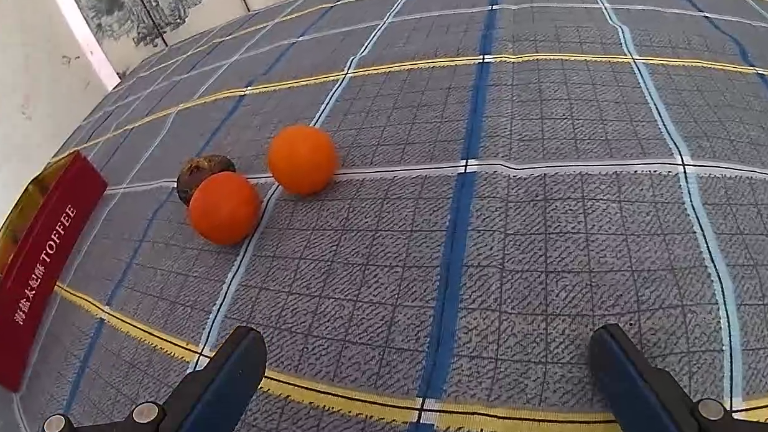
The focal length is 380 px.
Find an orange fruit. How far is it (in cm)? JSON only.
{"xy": [303, 152], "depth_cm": 17.0}
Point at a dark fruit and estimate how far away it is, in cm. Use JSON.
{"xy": [203, 167], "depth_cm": 19.3}
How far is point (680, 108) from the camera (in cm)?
17.2
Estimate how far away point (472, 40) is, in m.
0.262
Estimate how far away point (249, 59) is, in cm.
36.7
